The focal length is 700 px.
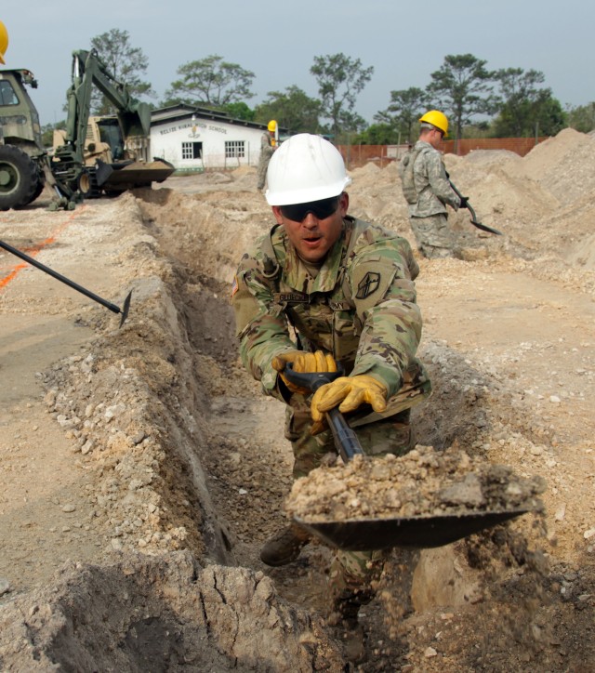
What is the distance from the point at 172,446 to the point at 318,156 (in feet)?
6.41

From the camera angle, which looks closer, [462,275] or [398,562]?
[398,562]

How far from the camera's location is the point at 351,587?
3133mm

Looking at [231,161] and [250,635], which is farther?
[231,161]

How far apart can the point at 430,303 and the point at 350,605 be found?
17.5 feet

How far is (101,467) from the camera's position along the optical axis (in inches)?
142

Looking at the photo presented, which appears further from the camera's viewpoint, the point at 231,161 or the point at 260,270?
the point at 231,161

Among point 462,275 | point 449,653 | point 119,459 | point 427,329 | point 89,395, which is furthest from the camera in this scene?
point 462,275

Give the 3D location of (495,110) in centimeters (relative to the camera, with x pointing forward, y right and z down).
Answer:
(4375, 1249, -1424)

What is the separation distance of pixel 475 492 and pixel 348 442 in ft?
1.57

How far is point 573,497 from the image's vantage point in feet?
11.8

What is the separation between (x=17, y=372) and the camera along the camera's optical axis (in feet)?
16.3

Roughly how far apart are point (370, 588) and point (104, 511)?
1281mm

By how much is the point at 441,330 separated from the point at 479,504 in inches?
194

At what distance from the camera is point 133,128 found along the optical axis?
18875 mm

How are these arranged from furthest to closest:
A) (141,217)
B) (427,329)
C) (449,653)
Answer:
(141,217)
(427,329)
(449,653)

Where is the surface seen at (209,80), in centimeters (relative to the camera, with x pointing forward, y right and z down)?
(6281, -794, -2314)

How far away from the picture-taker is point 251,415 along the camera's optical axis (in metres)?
6.50

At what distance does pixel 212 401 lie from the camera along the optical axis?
6.79 metres

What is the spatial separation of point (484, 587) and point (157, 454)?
1.77 metres

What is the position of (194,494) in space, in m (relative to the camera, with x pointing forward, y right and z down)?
(3.96, -0.58, 0.90)

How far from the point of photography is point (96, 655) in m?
2.09

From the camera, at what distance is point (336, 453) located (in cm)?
338
